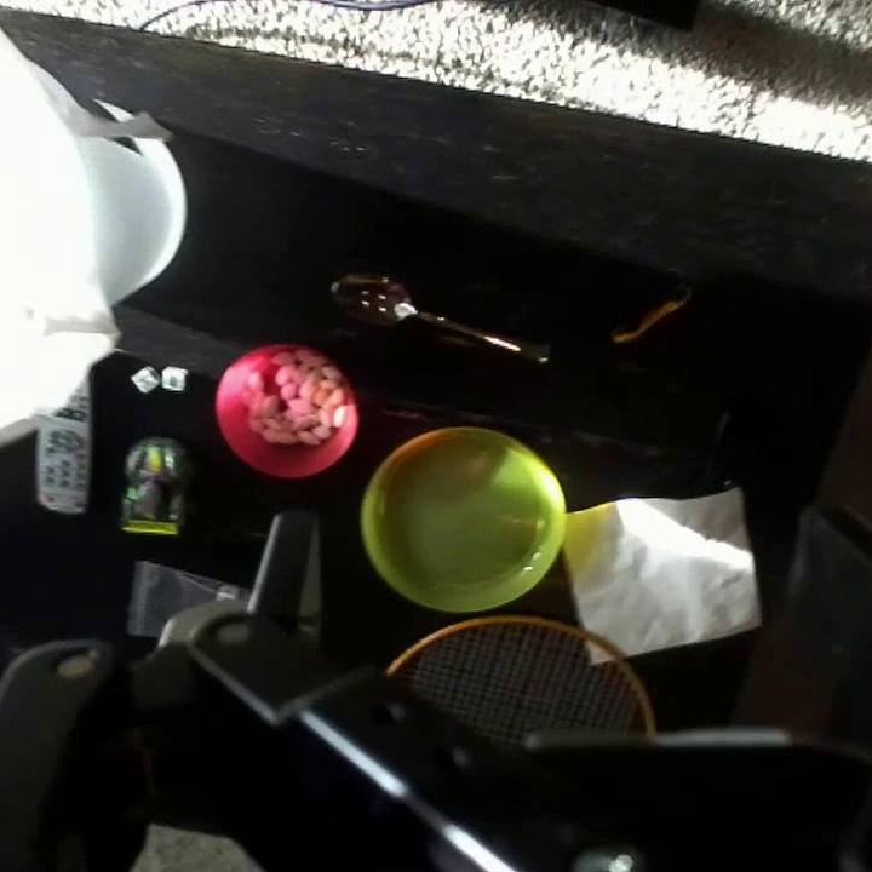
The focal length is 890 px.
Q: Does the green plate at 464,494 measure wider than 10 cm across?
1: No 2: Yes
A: 2
